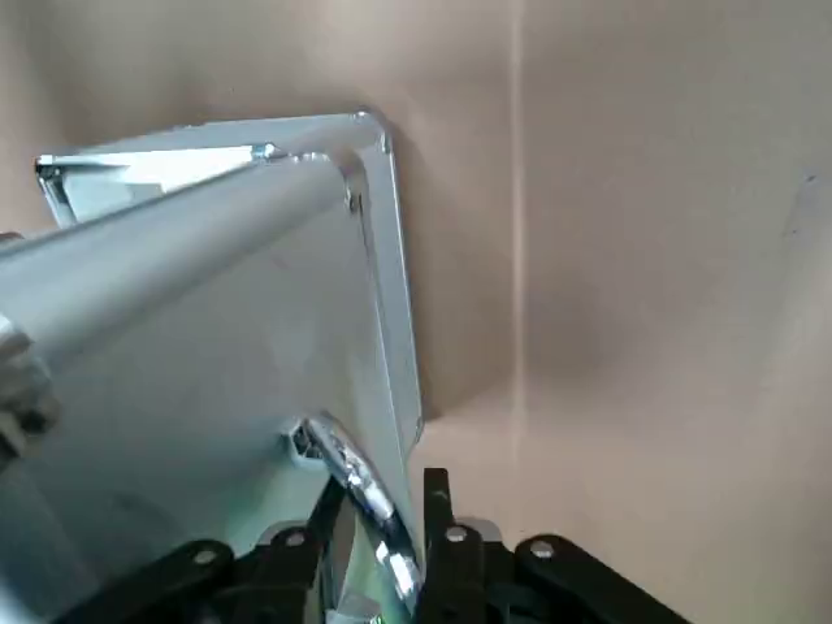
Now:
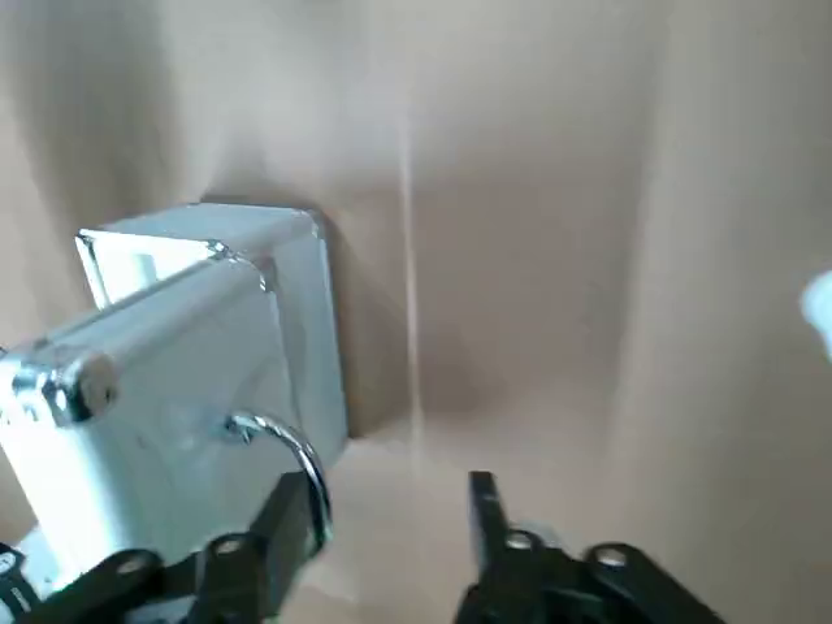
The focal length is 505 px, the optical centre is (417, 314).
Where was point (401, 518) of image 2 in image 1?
[489, 509]
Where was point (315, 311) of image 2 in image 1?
[387, 256]
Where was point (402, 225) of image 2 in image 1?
[507, 123]
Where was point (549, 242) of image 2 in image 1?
[740, 122]
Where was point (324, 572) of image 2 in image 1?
hidden
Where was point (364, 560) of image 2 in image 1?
hidden
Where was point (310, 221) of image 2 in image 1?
[376, 126]
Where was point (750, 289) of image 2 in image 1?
out of view
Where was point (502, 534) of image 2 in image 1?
on the gripper
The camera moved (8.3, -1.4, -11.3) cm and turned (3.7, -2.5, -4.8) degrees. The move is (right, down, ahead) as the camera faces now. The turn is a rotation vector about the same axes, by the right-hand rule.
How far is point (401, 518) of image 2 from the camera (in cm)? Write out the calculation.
Same point in image 1: (489, 509)
Lens distortion: small
With the camera's turn undone = (489, 509) rotated by (-3.7, 2.5, 4.8) degrees = (495, 555)
Parallax in x = 495 − 401 = 94 px
Pixels from centre = 495 − 417 = 78 px
Depth = (focal length × move right − pixels from centre × move ahead) ÷ parallax = (505 × 8.3 − 78 × (-11.3)) ÷ 94 = (4191.5 − (-881.4)) ÷ 94 = 5072.9 ÷ 94 = 54.0 cm
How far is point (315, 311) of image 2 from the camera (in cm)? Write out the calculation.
Same point in image 1: (387, 256)
Lens distortion: small
With the camera's turn undone = (387, 256) rotated by (-3.7, 2.5, 4.8) degrees = (413, 288)
Parallax in x = 413 − 315 = 98 px
Pixels from centre = 413 − 417 = -4 px
Depth = (focal length × move right − pixels from centre × move ahead) ÷ parallax = (505 × 8.3 − (-4) × (-11.3)) ÷ 98 = (4191.5 − 45.2) ÷ 98 = 4146.3 ÷ 98 = 42.3 cm
